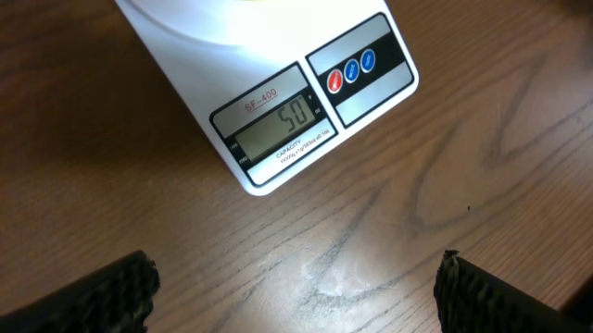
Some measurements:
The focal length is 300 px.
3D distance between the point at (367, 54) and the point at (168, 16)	0.125 metres
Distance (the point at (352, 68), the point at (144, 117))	0.139 metres
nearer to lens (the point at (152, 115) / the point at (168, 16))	The point at (168, 16)
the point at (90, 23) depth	0.183 metres
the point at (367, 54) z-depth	0.204 metres
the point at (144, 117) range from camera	0.189 metres
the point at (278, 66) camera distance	0.187 metres
